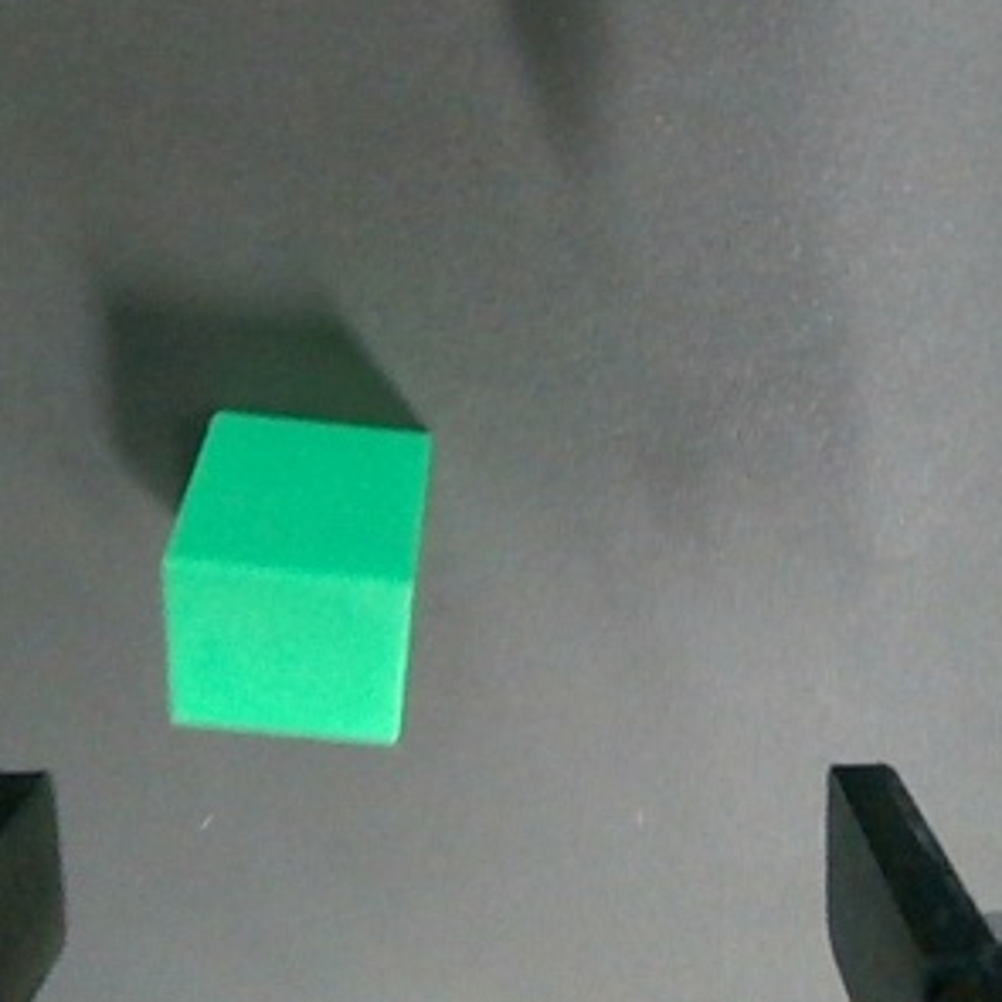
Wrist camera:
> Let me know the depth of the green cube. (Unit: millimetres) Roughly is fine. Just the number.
191
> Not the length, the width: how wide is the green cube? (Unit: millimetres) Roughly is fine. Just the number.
35
